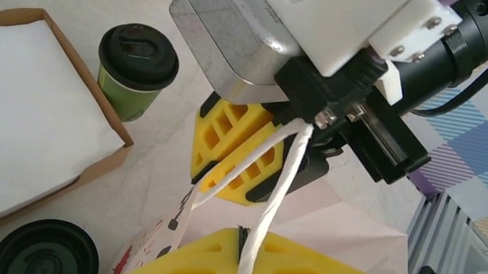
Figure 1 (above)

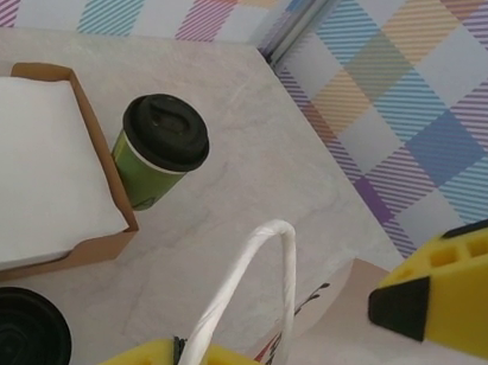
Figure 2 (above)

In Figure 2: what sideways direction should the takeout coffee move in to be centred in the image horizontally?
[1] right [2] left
[1] right
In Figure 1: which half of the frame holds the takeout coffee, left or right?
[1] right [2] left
[2] left
